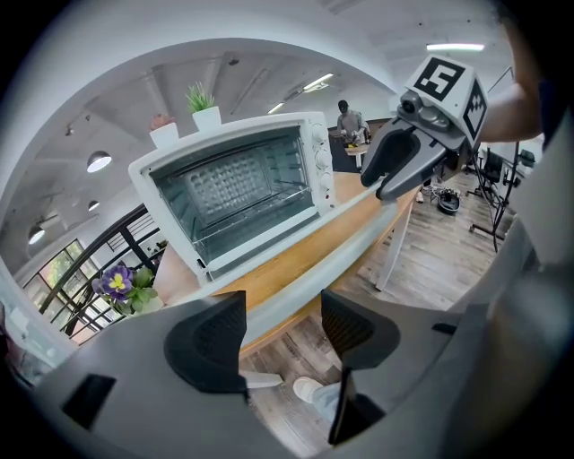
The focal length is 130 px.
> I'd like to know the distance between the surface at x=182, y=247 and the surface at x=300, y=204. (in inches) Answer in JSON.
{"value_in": 12.6}
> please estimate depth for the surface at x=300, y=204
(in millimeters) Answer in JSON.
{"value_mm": 399}
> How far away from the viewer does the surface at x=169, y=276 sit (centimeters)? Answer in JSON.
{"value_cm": 30.8}
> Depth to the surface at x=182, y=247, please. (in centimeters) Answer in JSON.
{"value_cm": 22.0}
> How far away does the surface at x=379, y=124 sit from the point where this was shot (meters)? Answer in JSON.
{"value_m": 3.051}
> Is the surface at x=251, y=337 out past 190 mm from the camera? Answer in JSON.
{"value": false}
